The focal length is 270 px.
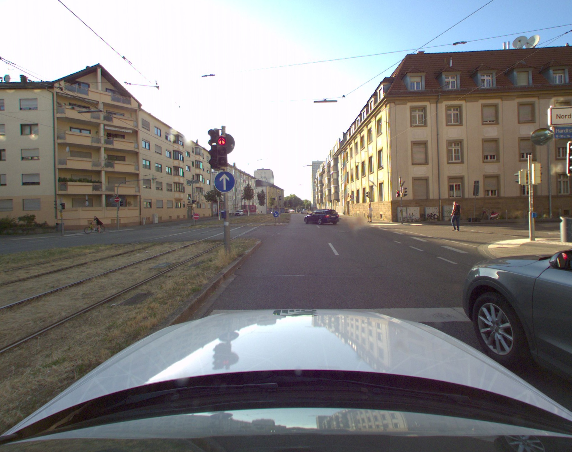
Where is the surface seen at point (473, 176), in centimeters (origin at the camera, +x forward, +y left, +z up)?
(2410, -1752, 457)

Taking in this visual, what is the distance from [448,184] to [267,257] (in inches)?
906

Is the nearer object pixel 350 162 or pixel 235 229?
pixel 235 229

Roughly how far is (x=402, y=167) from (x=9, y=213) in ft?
139

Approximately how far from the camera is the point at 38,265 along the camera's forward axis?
801 cm

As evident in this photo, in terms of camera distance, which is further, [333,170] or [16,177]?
[333,170]

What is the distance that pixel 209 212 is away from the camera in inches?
2504

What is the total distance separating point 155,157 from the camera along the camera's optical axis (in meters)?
39.9

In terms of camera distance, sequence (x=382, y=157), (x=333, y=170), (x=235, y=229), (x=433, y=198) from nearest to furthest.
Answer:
(x=235, y=229), (x=433, y=198), (x=382, y=157), (x=333, y=170)

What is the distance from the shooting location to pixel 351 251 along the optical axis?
9.48 meters

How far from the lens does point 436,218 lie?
24.1 metres

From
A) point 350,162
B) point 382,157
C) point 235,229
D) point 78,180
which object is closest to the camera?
point 235,229

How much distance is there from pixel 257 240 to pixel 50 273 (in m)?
6.74

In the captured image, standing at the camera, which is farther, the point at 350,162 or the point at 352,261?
the point at 350,162

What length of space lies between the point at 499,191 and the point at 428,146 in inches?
309

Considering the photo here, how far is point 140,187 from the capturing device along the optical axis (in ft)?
119

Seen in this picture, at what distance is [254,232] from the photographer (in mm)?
17332

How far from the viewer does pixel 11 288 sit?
5.59 metres

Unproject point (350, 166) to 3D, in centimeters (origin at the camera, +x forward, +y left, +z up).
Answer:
(4094, -1021, 916)

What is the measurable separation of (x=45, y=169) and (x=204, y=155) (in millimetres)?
32914

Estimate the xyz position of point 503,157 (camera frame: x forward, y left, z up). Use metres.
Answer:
(23.93, -20.29, 6.31)

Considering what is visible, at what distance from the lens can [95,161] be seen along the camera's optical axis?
107 feet

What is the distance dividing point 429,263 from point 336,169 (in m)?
47.6
